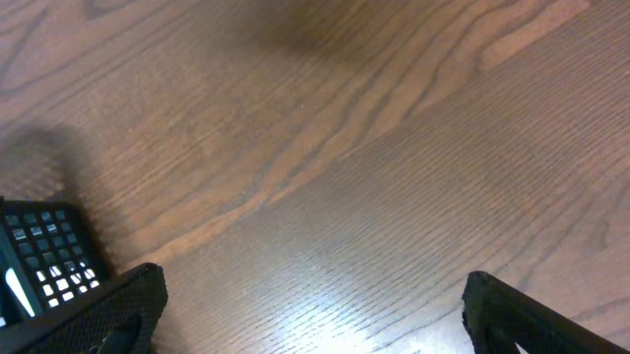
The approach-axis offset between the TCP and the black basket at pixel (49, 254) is 13.5 centimeters.
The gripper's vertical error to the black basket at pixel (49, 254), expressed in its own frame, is 9.5 centimeters down.
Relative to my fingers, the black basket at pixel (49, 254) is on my left.
